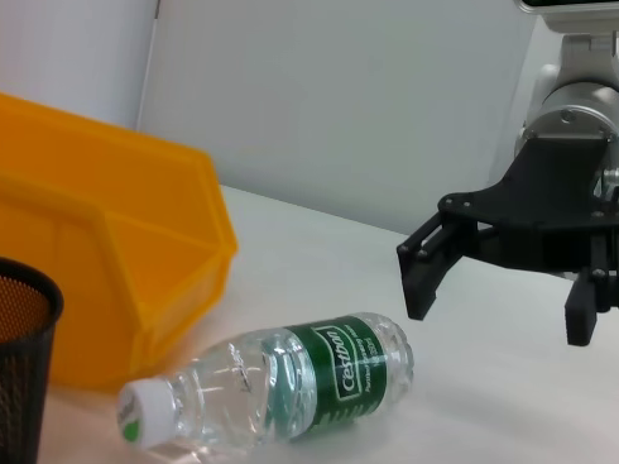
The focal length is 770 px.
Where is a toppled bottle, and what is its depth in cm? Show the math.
Pixel: (270, 383)
Edge pixels: (250, 331), (278, 439)
Size in the image = √((278 - 250)² + (439 - 331)²) = 112 px
True size ≈ 5.9 cm
Depth = focal length × true size / size in the image = 770 × 5.9 / 112 = 40.6 cm
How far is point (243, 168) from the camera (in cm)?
88.9
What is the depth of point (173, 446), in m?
0.418
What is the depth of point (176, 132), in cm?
89.7
